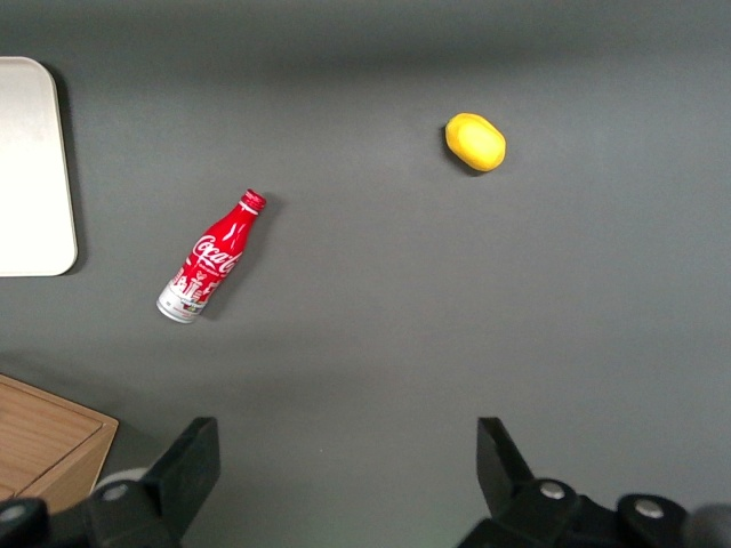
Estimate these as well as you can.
Where in the image can you see the red cola bottle? It may not be in the frame, in which case answer 'skip'.
Answer: [210, 258]
The yellow lemon @ [474, 142], length end to end? I need it in millimetres. No need to be exact. Write numbers in words. It may not be in the frame, in which case answer 'skip'.
Answer: Eighty-two millimetres.
